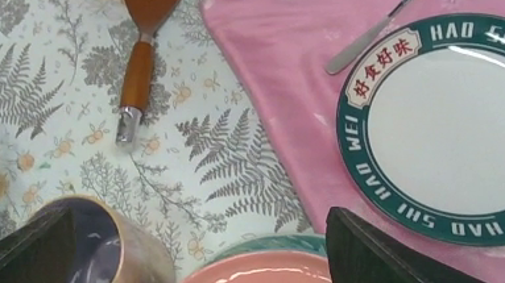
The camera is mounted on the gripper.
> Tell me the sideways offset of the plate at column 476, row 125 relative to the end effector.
right: 22.0 cm
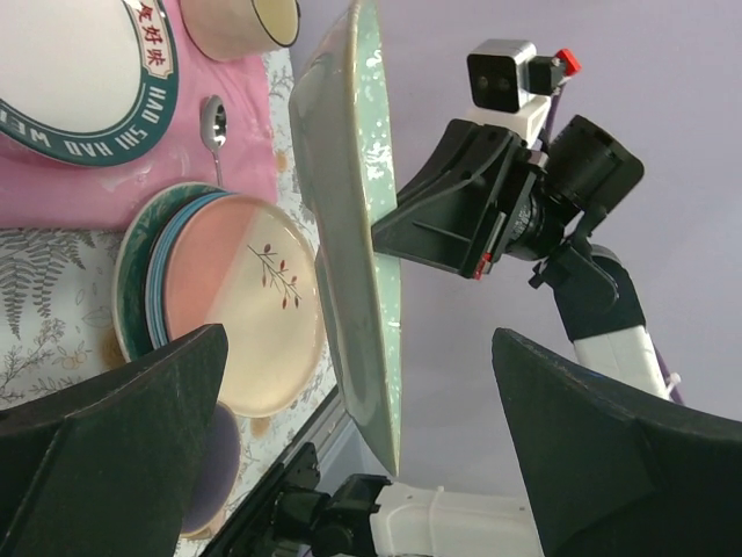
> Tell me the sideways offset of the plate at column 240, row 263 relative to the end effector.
left: 11.2 cm
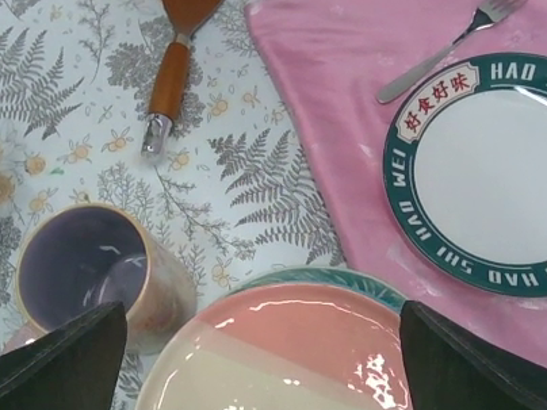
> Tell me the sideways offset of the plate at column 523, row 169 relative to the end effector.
right: 20.1 cm
